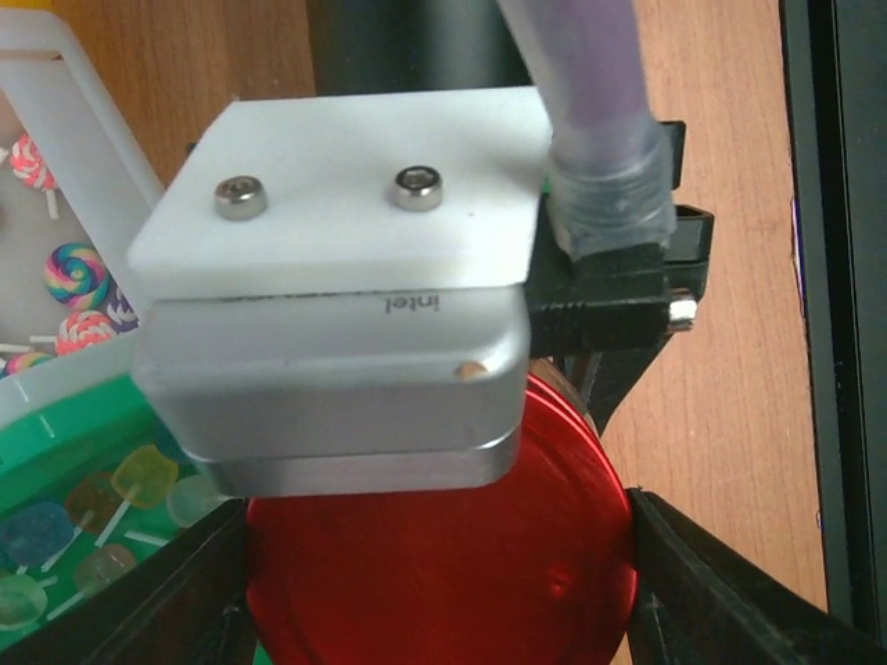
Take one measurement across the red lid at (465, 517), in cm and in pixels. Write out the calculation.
True span ≈ 6.0 cm
Endpoints: (247, 517), (631, 517)
Span in pixels = 631 − 247 = 384 px
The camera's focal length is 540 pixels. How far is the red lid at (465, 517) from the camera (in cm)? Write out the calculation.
Depth = focal length × true span / span in pixels = 540 × 6.0 / 384 = 8.4 cm
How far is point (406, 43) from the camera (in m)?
0.10
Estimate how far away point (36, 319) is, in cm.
21.0
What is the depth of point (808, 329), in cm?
20.6
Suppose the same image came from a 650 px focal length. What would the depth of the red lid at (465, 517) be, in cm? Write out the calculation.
Depth = focal length × true span / span in pixels = 650 × 6.0 / 384 = 10.2 cm
